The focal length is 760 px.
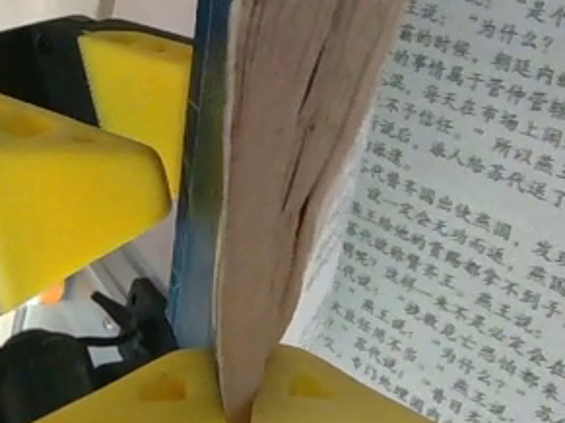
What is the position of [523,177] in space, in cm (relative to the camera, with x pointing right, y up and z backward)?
(9.6, 1.4, -31.2)

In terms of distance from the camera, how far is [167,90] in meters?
0.199

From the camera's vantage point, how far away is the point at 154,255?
580 mm

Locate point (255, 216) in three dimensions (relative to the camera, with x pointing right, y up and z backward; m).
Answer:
(-0.003, 0.000, -0.080)

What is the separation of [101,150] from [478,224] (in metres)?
0.221

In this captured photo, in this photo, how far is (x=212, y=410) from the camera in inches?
3.10

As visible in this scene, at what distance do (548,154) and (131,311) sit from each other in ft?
1.200

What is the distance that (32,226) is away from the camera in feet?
0.458

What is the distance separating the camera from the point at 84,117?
0.217m

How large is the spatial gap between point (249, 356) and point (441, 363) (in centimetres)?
28.0

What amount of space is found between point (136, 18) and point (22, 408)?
1.004ft

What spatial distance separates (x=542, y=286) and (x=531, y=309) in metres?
0.012

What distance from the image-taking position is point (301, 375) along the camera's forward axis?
0.087 meters

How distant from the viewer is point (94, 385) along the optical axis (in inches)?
18.28

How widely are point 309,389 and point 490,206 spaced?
0.254 meters

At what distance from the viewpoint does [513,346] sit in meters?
0.326

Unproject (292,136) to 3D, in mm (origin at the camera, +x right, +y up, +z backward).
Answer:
(1, 8, -78)

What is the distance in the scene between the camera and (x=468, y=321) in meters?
0.339
